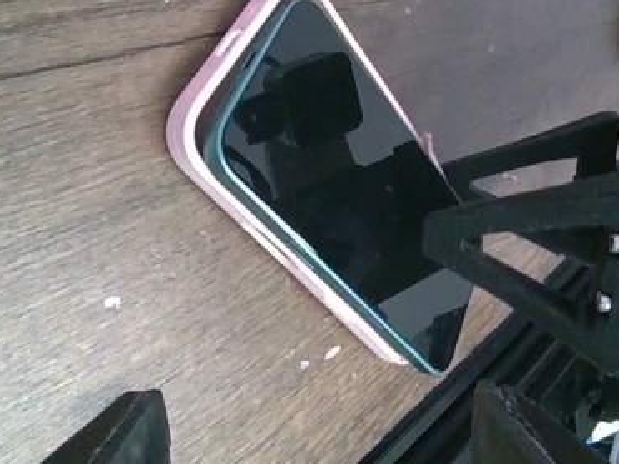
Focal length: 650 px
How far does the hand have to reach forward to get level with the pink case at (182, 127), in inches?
Along where the gripper points, the separation between its tips and the pink case at (182, 127) is 3.9 inches.
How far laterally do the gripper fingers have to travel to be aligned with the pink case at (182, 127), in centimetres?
Measured sideways from the fingers, the position of the pink case at (182, 127) is 3.8 centimetres to the left.
